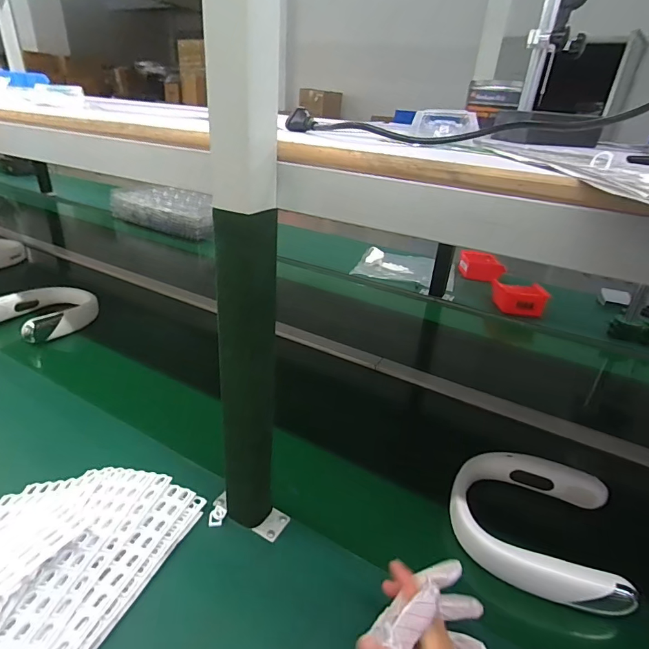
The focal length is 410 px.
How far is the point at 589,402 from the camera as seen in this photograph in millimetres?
1226

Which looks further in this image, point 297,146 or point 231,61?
point 297,146

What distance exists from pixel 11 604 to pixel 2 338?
2.353ft

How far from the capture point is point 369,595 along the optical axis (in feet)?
1.483

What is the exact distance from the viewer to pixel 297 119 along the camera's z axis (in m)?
0.525

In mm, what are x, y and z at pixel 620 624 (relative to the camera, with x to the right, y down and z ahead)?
(340, 345, 473)

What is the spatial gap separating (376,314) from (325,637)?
3.750 ft

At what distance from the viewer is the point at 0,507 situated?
1.695 feet

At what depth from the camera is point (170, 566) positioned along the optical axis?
1.543ft

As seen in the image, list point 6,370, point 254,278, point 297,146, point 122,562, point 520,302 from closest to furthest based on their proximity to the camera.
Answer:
point 297,146 < point 254,278 < point 122,562 < point 6,370 < point 520,302

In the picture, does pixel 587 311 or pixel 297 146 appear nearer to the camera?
pixel 297 146

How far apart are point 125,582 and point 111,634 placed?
45mm

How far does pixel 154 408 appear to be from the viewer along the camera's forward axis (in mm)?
804

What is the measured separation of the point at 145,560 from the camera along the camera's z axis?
464 millimetres

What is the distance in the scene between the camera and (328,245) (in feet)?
5.430

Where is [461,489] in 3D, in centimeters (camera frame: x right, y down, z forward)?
(19.2, 23.0, 57.6)

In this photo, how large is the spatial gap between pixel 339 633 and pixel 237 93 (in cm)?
51.5

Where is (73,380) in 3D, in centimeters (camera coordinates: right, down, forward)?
(-54.1, 12.0, 88.6)

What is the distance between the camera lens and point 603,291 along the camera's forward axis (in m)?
1.345

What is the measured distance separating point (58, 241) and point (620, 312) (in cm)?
242.5

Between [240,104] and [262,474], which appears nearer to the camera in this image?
[240,104]

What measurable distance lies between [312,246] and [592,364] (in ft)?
3.436

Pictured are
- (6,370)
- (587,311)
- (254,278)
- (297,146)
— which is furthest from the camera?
(587,311)
